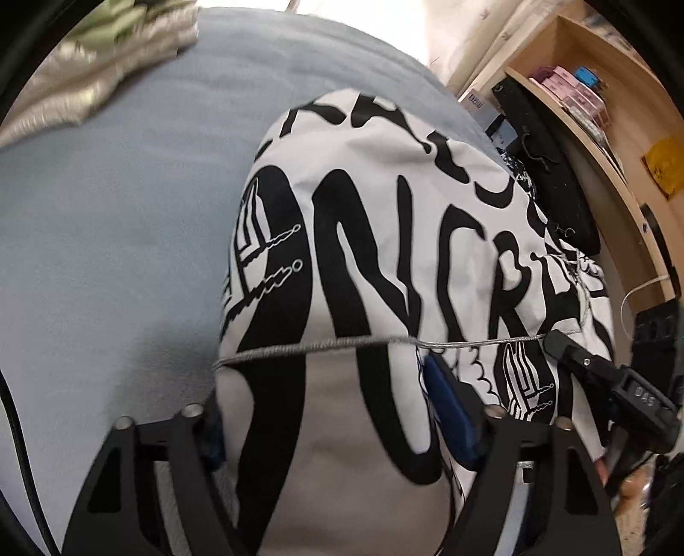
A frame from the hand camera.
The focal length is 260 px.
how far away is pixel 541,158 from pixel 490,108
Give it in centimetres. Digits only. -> 36.6
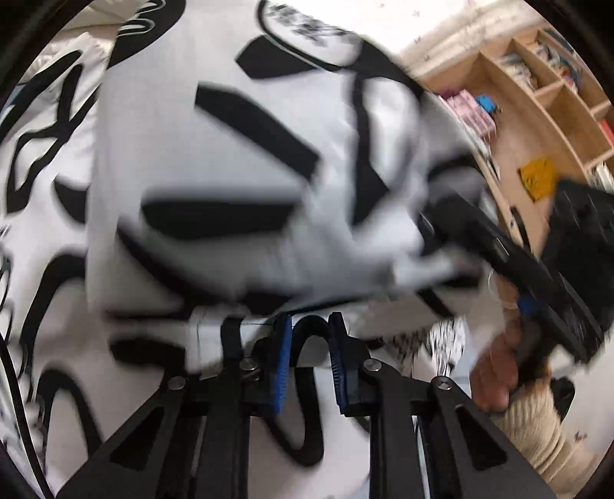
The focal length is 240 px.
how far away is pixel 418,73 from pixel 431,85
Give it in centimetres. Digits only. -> 9.8
